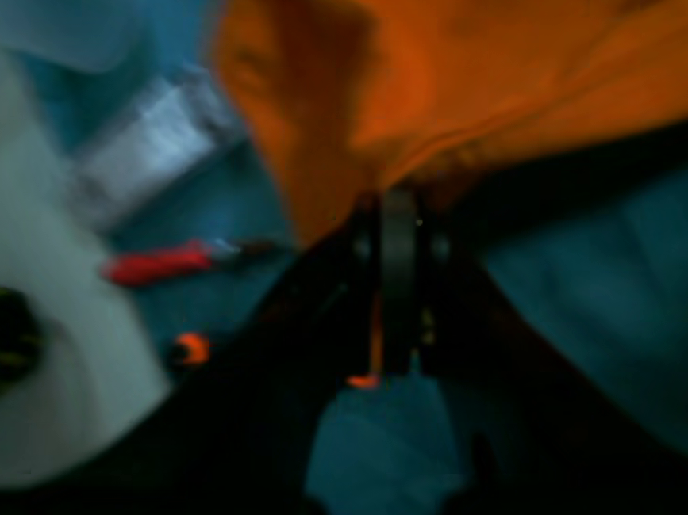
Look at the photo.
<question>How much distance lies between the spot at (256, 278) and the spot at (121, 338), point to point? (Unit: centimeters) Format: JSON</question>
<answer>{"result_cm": 13.0}</answer>
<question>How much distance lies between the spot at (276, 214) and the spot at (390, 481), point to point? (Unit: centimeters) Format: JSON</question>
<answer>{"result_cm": 17.5}</answer>
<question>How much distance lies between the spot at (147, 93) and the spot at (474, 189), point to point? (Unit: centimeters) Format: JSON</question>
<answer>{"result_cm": 20.9}</answer>
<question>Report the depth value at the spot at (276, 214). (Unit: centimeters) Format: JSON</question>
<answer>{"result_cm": 25.6}</answer>
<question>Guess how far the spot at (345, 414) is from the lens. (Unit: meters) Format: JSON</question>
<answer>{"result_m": 0.265}</answer>
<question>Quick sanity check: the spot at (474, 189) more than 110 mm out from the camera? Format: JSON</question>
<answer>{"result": true}</answer>
